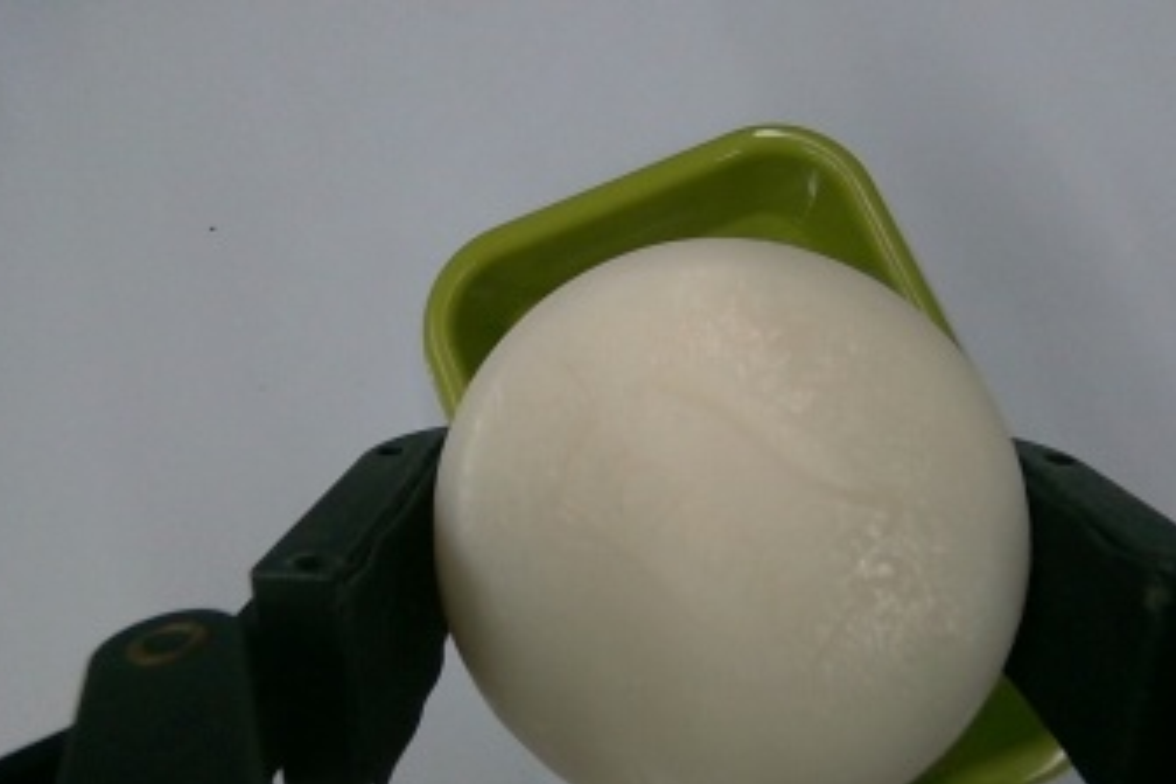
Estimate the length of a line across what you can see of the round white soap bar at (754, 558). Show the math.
Actual size ≈ 5.8 cm
Endpoints: (519, 323), (942, 746)
Size in pixels = √((942 − 519)² + (746 − 323)²) = 598 px
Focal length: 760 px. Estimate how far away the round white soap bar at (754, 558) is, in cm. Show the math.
Depth = focal length × actual size / size in pixels = 760 × 5.8 / 598 = 7.4 cm
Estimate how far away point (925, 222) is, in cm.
18.2
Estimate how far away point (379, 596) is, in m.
0.069
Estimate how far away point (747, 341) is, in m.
0.072
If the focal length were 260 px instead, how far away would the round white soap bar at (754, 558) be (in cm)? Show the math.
Depth = focal length × actual size / size in pixels = 260 × 5.8 / 598 = 2.5 cm
